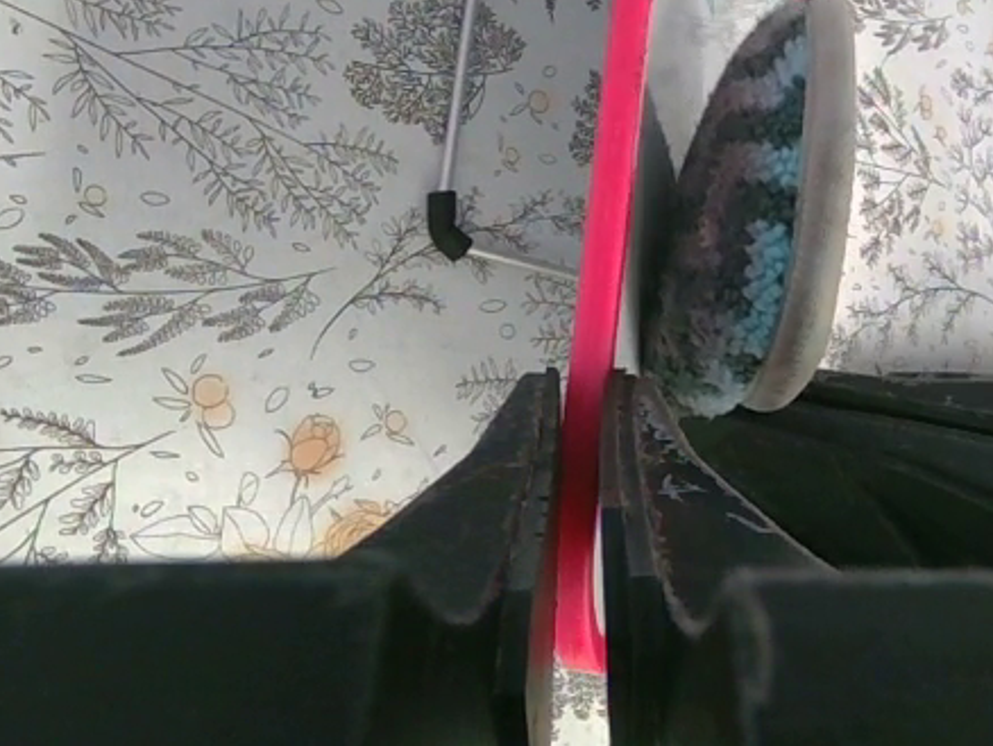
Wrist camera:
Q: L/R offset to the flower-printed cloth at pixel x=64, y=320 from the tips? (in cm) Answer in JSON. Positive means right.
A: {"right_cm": -15}
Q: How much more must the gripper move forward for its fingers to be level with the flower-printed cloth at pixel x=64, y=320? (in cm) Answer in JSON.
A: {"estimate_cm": 9}
